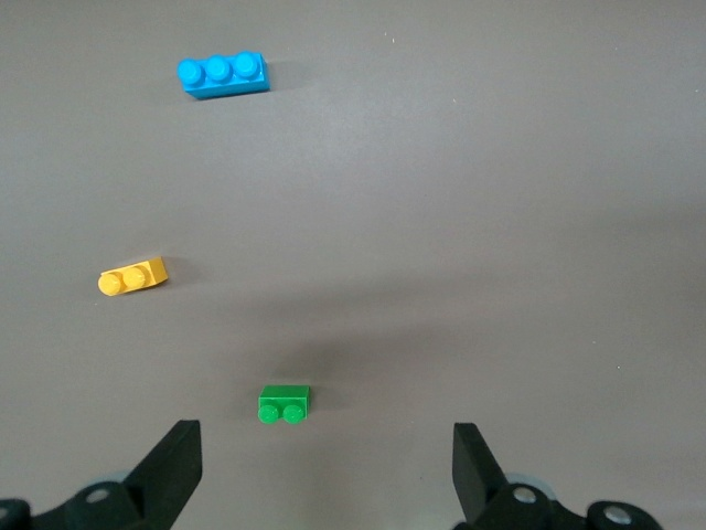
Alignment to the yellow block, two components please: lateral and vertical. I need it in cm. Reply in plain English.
Move 24.9 cm left and 2.4 cm up to align with the yellow block.
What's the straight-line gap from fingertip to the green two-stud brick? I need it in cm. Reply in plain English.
41.7 cm, roughly.
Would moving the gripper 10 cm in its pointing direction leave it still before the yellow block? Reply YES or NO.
YES
